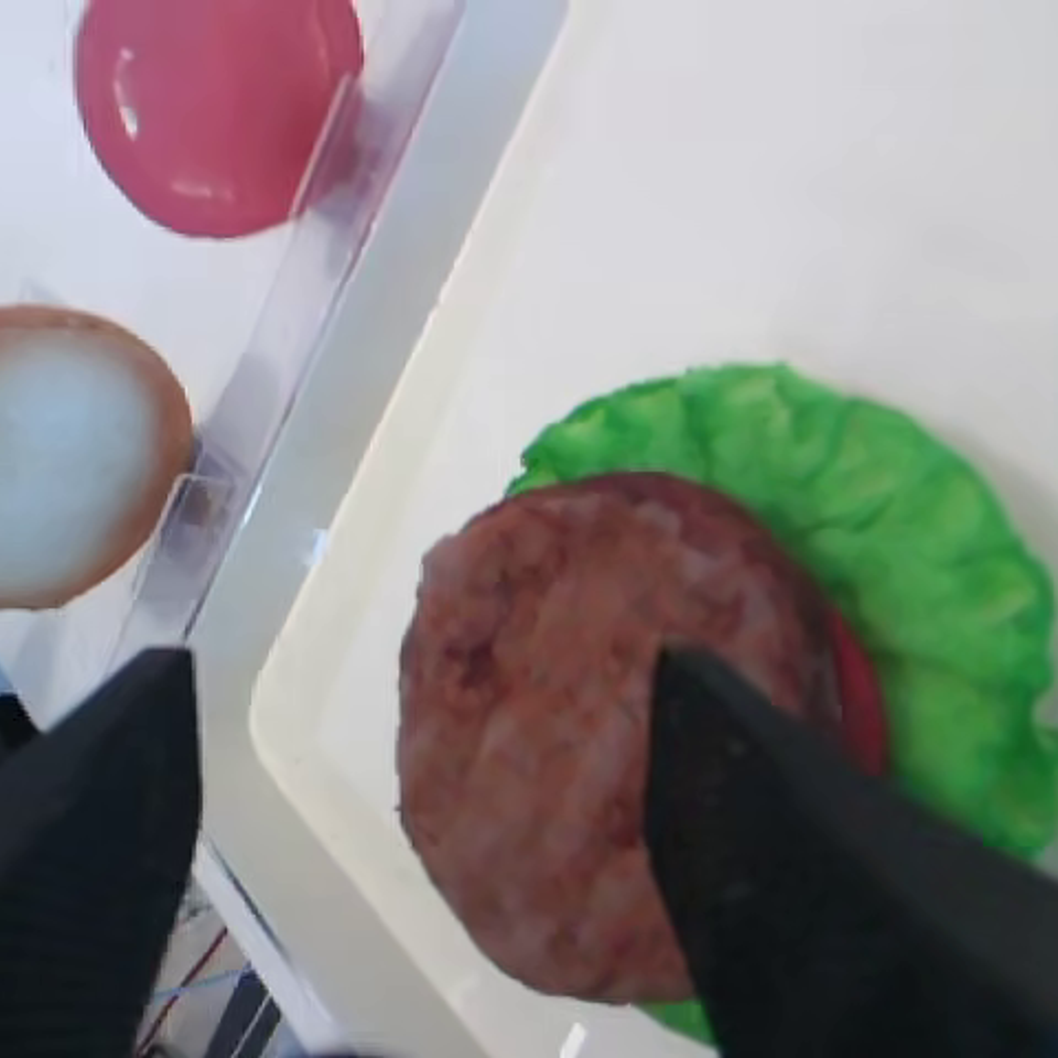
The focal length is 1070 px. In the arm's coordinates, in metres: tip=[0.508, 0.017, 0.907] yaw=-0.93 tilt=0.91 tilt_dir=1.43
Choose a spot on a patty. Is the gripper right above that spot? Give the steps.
Patty: pixel (554, 605)
Spot straight below the gripper: (818, 724)
Gap right in the picture ~ -0.025 m
Gap up in the picture ~ 0.020 m
Picture right, in the arm's axes = (cos(yaw), sin(yaw)) = (cos(-0.93), sin(-0.93)) = (0.598, -0.802)
Picture up, in the arm's axes = (-sin(yaw), cos(yaw)) = (0.802, 0.598)
Move = gap right * picture right + gap up * picture up = -0.025 * (0.598, -0.802) + 0.020 * (0.802, 0.598) = (0.001, 0.032) m
Goal = tip + move = (0.508, 0.017) + (0.001, 0.032) = (0.509, 0.049) m
Distance to move = sqrt(0.001**2 + 0.032**2) = 0.032 m
Lined up (within 0.02 m)? 0.032 >= 0.02, so no
